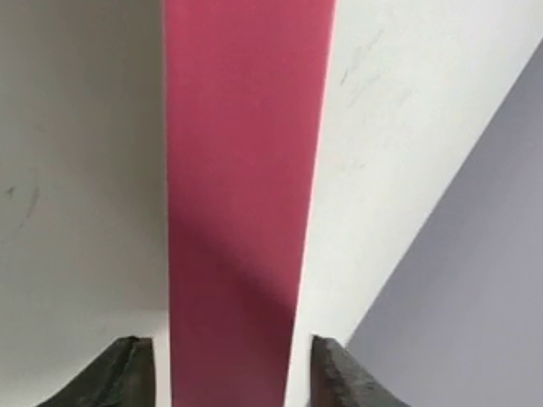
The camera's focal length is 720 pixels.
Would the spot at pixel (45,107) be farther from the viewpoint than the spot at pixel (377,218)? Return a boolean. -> false
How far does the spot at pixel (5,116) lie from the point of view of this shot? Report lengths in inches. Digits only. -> 13.8
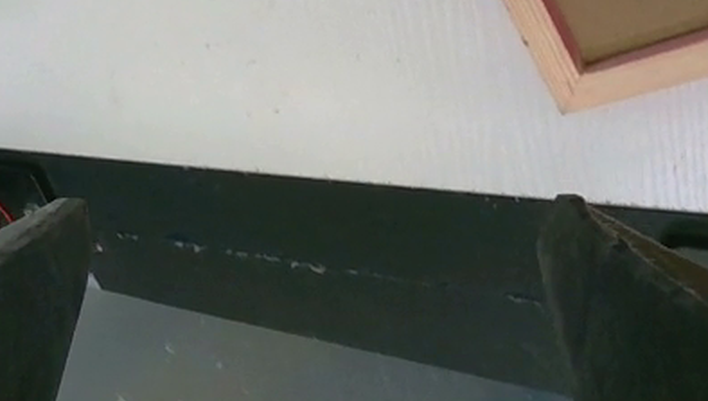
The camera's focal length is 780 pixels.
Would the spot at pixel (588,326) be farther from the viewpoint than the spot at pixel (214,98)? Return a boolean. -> false
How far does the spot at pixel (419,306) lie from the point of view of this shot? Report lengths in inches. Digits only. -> 17.8
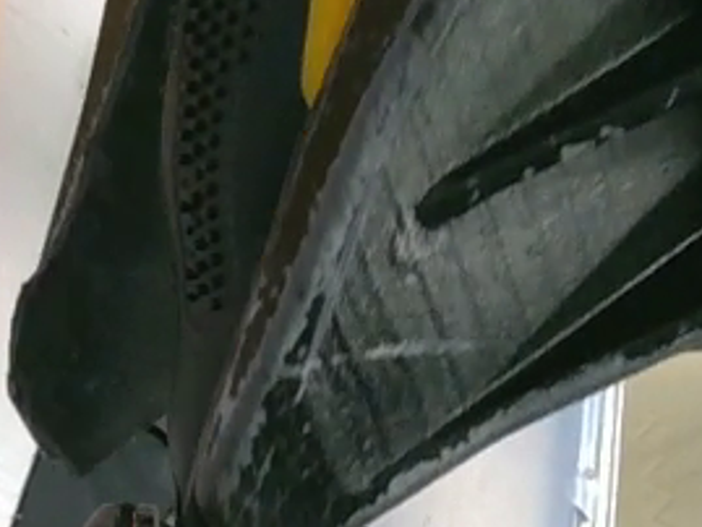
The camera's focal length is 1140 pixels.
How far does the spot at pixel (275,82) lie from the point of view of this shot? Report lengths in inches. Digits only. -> 4.3
